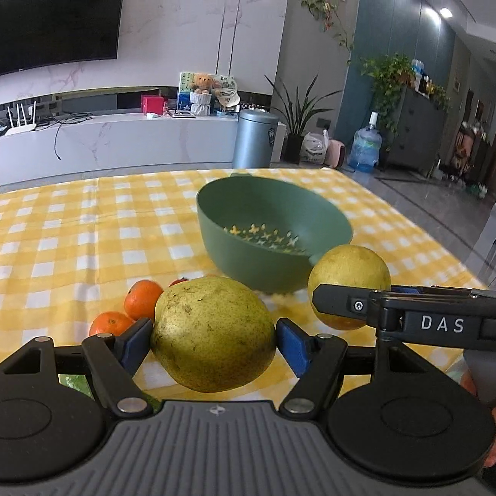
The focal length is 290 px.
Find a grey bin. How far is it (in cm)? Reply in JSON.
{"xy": [253, 139], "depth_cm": 163.3}
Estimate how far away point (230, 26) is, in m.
1.514
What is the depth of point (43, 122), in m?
1.406
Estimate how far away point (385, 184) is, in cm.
219.8
